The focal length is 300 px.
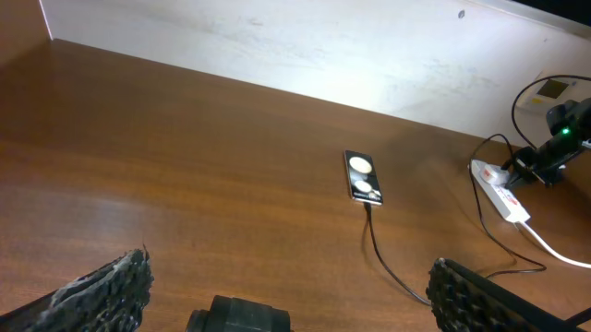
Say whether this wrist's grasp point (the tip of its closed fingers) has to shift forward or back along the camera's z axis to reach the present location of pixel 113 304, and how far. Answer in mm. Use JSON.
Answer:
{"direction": "back", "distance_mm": 18}

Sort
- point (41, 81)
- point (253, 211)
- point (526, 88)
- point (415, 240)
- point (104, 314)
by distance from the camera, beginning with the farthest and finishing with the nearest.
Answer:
point (526, 88) > point (41, 81) > point (415, 240) > point (253, 211) > point (104, 314)

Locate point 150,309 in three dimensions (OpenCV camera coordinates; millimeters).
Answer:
(-180, 178, 369)

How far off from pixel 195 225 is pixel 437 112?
0.847 meters

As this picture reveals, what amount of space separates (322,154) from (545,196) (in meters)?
0.679

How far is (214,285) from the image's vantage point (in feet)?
1.356

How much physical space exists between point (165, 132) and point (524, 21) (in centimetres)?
96.3

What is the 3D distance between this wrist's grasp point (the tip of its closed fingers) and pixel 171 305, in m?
0.354

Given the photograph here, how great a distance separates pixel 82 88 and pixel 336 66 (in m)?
0.638

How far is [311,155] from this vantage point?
701 millimetres

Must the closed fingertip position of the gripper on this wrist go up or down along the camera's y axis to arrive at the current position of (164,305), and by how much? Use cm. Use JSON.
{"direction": "down", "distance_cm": 14.2}

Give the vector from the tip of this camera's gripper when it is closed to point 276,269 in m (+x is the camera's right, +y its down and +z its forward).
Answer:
(-0.029, 0.124, 0.361)

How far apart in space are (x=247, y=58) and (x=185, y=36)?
171 millimetres

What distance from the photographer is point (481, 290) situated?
7.3cm

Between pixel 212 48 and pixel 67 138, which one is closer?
pixel 67 138

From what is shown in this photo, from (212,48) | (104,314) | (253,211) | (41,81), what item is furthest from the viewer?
(212,48)

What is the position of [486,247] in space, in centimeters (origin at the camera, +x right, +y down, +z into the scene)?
(39.8, 17.0, 62.2)

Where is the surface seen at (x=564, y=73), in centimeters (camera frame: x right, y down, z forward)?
(81.8, -28.5, 90.4)

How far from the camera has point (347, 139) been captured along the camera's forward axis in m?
0.798

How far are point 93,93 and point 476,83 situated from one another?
104.2 centimetres

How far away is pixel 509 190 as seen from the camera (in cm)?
82.0

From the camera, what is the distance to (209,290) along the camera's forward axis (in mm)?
407

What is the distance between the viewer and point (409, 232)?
59.3 centimetres

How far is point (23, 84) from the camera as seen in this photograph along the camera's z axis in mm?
616

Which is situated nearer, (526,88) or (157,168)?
(157,168)

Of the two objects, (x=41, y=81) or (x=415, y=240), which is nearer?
(x=415, y=240)

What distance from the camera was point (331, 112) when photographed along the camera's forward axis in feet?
2.911
